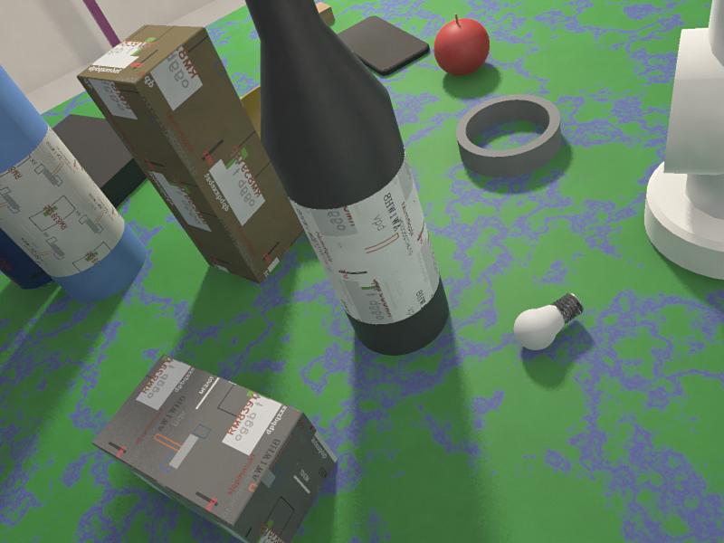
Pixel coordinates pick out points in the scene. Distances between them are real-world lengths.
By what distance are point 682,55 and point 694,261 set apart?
0.456ft

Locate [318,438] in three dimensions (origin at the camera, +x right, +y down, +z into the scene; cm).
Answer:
(-2.7, 10.4, 36.3)

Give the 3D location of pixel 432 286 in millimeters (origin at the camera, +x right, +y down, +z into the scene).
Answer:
(49, 10, 403)

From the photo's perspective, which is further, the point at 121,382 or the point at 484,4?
the point at 484,4

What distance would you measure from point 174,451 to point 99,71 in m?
0.264

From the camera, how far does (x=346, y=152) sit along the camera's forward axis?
0.983 ft

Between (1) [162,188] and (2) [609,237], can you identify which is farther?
(1) [162,188]

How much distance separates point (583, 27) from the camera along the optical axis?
2.140 ft

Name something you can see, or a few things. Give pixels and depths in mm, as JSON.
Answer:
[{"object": "box", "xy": [196, 146], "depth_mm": 430}, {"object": "phone", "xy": [383, 45], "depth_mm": 739}]

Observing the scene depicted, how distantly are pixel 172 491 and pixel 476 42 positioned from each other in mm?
517

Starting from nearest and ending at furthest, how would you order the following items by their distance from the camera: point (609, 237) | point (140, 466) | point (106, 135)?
point (140, 466)
point (609, 237)
point (106, 135)

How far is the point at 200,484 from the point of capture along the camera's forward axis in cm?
32.9

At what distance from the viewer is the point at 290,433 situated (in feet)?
1.102

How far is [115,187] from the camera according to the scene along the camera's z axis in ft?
2.202

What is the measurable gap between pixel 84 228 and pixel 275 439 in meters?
0.309

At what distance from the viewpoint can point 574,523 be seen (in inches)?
12.76

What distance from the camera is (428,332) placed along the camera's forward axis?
16.63 inches

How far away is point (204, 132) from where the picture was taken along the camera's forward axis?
43.2cm
